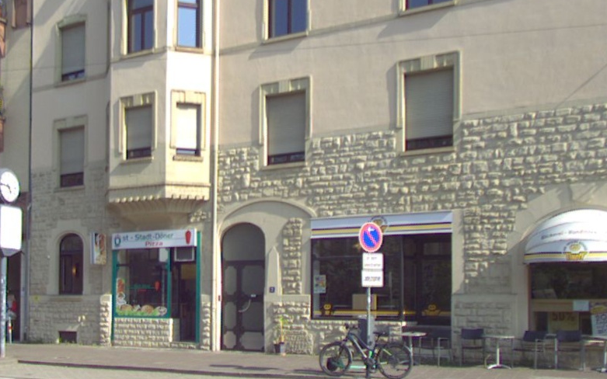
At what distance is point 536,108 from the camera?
1960cm

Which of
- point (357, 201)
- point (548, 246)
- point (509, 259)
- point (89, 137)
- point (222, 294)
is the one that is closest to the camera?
point (548, 246)

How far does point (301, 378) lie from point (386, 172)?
250 inches

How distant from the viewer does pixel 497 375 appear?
17.1 m

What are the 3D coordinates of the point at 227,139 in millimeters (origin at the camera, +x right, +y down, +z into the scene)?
(-2219, -1420, 22657)

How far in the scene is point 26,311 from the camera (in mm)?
24808

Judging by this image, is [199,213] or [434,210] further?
[199,213]

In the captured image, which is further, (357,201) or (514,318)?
(357,201)

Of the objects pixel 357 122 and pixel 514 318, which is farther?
pixel 357 122

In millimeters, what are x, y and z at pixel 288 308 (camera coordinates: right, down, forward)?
(-411, 3121, 21152)

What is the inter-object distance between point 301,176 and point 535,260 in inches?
247

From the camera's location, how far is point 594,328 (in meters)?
18.7

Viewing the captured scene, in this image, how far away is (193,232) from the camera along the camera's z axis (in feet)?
73.4

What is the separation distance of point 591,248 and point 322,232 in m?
6.31

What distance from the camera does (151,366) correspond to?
1845cm

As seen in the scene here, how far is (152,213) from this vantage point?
73.9 feet

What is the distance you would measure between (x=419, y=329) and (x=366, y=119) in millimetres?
5409

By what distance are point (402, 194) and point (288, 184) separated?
10.2ft

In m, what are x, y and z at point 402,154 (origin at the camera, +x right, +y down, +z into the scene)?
(2.37, -0.83, 20.66)

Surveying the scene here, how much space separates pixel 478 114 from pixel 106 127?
10.9 meters

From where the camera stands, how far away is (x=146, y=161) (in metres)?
22.3

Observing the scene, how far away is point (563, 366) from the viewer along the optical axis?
1853cm

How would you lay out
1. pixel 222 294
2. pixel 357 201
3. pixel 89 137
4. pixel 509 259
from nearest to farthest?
pixel 509 259 → pixel 357 201 → pixel 222 294 → pixel 89 137
